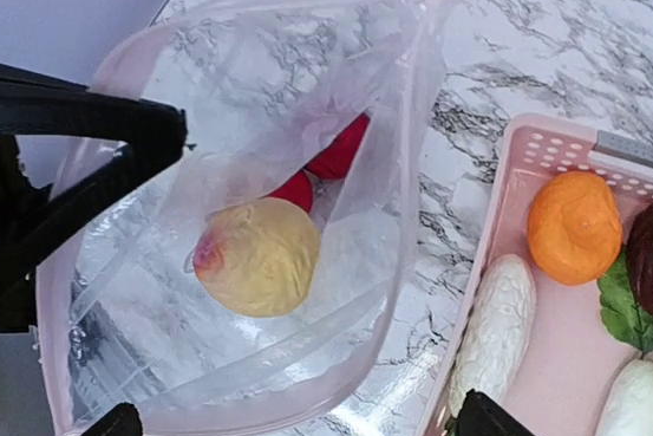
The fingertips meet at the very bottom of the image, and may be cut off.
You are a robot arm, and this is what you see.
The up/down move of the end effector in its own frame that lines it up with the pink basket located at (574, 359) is 127 mm down.
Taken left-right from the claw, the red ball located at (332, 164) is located 34 mm to the right.
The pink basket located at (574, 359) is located 287 mm from the end effector's fingertips.
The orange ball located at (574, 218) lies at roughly 236 mm from the camera.
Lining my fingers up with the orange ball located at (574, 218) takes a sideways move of 194 mm to the right.
